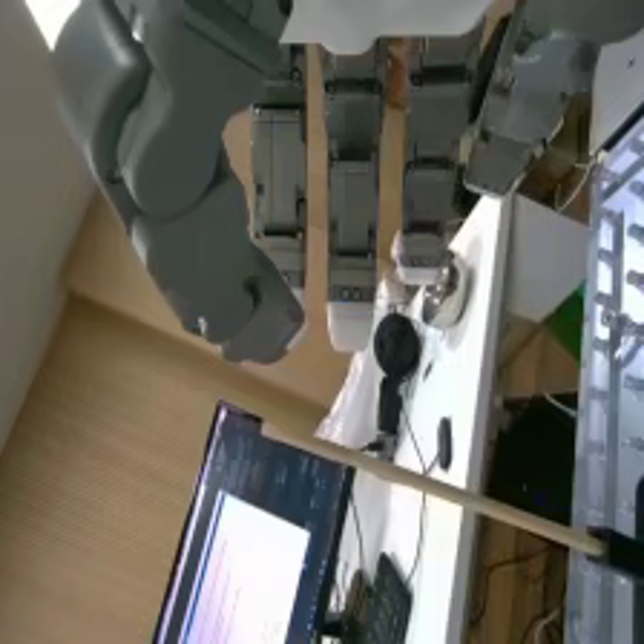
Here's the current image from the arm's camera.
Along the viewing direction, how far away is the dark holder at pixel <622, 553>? Relative to the camera, the dark holder at pixel <622, 553> sits at a depth of 0.5 ft.
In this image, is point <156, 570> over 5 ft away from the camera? yes
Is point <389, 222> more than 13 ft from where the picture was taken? no
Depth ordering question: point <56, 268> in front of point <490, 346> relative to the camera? no
